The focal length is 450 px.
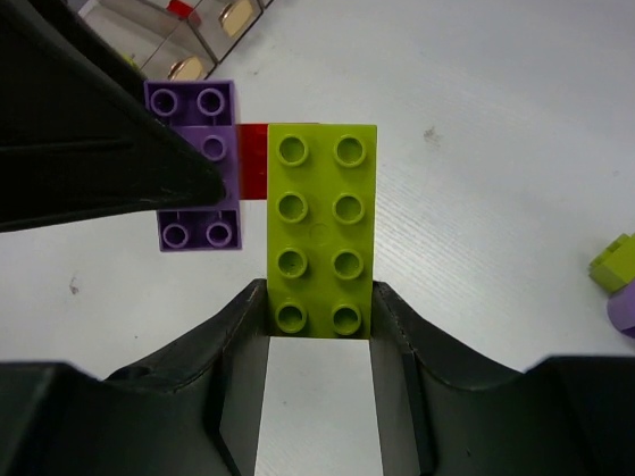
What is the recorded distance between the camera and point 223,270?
0.39m

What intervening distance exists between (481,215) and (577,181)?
0.08 meters

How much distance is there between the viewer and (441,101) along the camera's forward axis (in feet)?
1.27

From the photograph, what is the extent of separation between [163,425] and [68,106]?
0.11 metres

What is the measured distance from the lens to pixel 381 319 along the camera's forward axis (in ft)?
0.38

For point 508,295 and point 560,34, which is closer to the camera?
point 508,295

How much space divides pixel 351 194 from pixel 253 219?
0.917 feet

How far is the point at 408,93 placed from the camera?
1.302 ft

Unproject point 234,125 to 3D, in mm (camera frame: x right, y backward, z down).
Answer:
(-29, -158, -40)

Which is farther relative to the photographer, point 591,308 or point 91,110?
point 591,308

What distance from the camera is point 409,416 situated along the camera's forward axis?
3.03 inches

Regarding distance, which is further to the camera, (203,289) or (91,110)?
(203,289)

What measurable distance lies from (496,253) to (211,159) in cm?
24.9

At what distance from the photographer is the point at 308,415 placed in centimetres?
33.2

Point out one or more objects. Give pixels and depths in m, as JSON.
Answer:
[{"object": "purple brick", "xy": [195, 110], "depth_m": 0.158}, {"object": "red brick", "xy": [253, 161], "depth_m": 0.171}, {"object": "small lime brick", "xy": [624, 261], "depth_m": 0.282}]

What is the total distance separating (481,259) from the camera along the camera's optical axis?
0.34 metres

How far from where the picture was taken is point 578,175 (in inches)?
13.26

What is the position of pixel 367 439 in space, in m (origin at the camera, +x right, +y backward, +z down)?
(0.035, -0.317, 0.141)
